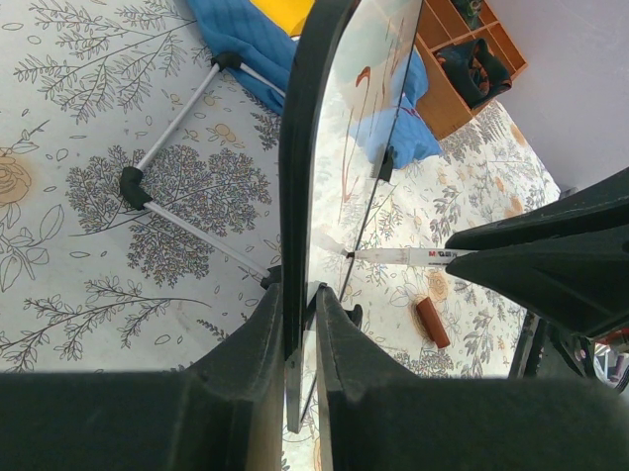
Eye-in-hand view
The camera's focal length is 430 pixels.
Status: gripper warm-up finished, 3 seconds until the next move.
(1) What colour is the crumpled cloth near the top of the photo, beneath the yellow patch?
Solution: The crumpled cloth is blue.
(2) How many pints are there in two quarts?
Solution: There are four pints in two quarts.
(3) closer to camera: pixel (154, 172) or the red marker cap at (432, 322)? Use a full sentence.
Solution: Between pixel (154, 172) and the red marker cap at (432, 322), the one that comes first in depth is pixel (154, 172).
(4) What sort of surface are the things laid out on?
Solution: A pale surface with a leafy, floral pattern
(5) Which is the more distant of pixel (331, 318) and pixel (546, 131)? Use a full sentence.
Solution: Comparing pixel (331, 318) with pixel (546, 131), the object at greater depth is pixel (546, 131).
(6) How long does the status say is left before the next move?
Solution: There are 3 seconds left before the next move.
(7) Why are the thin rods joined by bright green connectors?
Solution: They aren't green; the connectors are black.
